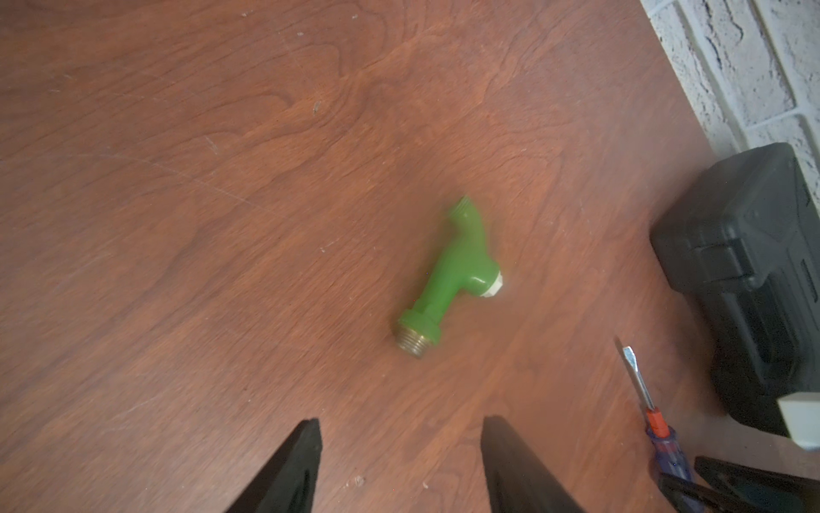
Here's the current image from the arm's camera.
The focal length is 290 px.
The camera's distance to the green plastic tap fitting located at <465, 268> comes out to 0.186 m.
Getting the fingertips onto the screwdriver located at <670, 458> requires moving 0.245 m to the right, 0.182 m down and 0.096 m forward.
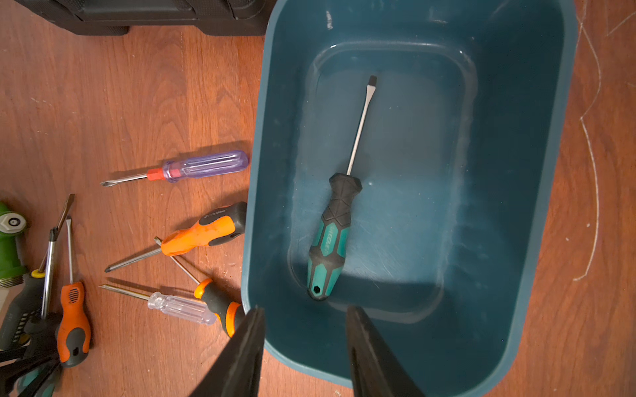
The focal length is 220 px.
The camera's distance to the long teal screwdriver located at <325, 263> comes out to 0.175 m.
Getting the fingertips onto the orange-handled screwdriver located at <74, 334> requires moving 0.262 m to the left, 0.150 m down and 0.092 m forward.
